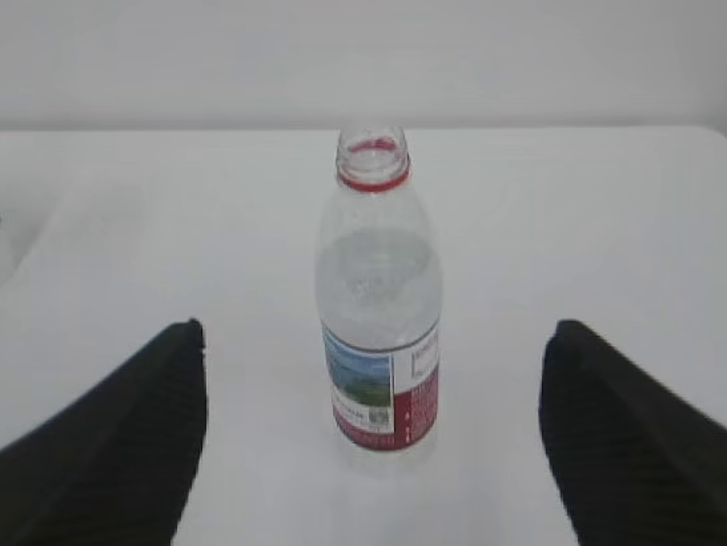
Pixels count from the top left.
> How wide is the bottle @ column 380, row 280, for grasping purposes? [inches]
2.4
> What's the distance to the bottle @ column 380, row 280 from the camera position? [inches]
11.7
